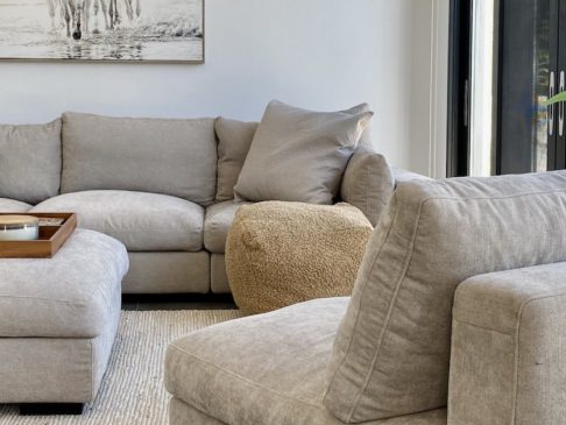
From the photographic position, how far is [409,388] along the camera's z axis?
5.17ft

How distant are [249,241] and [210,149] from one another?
123cm

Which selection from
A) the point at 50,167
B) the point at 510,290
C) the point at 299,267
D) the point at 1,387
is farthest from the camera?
the point at 50,167

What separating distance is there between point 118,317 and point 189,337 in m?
1.04

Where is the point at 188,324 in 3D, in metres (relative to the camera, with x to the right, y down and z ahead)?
(-0.39, 0.46, 3.71)

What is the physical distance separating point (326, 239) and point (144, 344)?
0.80 metres

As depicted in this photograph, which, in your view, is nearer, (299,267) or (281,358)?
(281,358)

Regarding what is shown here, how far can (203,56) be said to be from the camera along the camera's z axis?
5099 millimetres

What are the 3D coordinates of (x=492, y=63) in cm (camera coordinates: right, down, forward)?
(104, -74, 457)

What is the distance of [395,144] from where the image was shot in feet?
17.7

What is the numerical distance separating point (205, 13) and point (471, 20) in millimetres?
1462

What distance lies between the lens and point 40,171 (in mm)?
4576

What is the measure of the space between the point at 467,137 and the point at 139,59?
6.13 ft

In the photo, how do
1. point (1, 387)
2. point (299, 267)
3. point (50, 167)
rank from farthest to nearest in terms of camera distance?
1. point (50, 167)
2. point (299, 267)
3. point (1, 387)

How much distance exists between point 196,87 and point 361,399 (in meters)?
3.77

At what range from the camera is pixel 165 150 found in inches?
183

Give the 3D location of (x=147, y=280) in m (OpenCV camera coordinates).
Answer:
(-0.62, 0.31, 4.10)

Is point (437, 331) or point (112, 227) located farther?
point (112, 227)

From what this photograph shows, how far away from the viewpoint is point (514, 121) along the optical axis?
421 cm

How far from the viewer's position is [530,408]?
1326 millimetres

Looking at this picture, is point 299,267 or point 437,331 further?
point 299,267

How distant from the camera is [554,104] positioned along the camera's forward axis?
3.56m

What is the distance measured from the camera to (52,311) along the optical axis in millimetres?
2581
